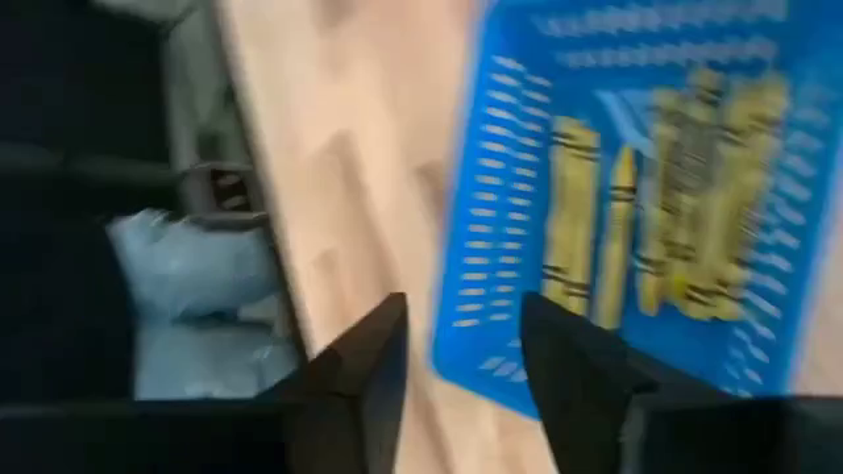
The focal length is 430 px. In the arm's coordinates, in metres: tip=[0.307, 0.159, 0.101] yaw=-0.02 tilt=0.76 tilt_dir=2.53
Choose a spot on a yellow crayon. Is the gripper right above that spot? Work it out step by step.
Yellow crayon: pixel (651, 258)
Where the gripper would land: (598, 284)
Gap right in the image: about 0.022 m
Gap up in the image: about 0.011 m
Image right, in the arm's axes = (cos(yaw), sin(yaw)) = (cos(-0.02), sin(-0.02)) = (1.000, -0.020)
Image up, in the arm's axes = (-sin(yaw), cos(yaw)) = (0.020, 1.000)
Move = gap right * image right + gap up * image up = 0.022 * (1.000, -0.020) + 0.011 * (0.020, 1.000) = (0.022, 0.011) m
Goal = tip + move = (0.307, 0.159) + (0.022, 0.011) = (0.329, 0.170) m
Distance to move = sqrt(0.022^2 + 0.011^2) = 0.025 m
Lined up (within 0.02 m)? 0.025 >= 0.02, so no
